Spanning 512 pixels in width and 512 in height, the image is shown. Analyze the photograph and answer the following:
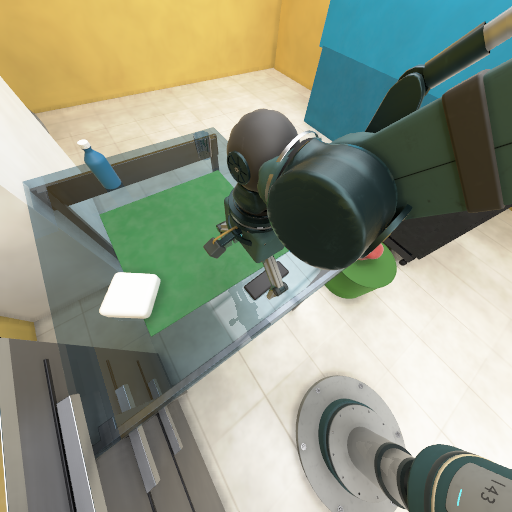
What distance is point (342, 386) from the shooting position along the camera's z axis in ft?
3.54

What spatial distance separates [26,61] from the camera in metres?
1.99

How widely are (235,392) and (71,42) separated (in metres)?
3.77

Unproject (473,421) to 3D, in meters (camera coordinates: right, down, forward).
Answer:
(1.243, 0.945, 1.079)

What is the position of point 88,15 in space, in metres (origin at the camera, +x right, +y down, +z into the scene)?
(-1.776, -2.550, 2.003)

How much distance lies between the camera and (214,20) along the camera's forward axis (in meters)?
2.58

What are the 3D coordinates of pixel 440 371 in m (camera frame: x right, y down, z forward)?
(1.166, 0.730, 1.194)

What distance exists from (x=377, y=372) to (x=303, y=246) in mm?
1410

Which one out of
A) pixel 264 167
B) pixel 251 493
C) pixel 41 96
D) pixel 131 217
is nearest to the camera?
pixel 264 167

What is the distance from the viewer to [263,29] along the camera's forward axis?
2974mm

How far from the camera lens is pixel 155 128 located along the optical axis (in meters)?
2.29

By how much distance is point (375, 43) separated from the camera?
5.417 ft

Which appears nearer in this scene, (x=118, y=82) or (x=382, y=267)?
(x=382, y=267)

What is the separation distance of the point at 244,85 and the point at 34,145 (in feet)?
10.01

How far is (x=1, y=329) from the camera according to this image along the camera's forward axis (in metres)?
0.98

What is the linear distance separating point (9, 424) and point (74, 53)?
11.568 feet

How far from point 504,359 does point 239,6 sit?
4761 mm

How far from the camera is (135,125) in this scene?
2291mm

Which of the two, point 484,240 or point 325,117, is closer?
point 484,240

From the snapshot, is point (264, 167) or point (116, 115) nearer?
point (264, 167)

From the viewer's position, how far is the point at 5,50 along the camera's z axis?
187.9 centimetres

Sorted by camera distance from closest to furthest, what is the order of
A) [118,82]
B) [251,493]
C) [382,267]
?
[251,493] → [382,267] → [118,82]

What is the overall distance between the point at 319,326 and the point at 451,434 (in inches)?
33.80
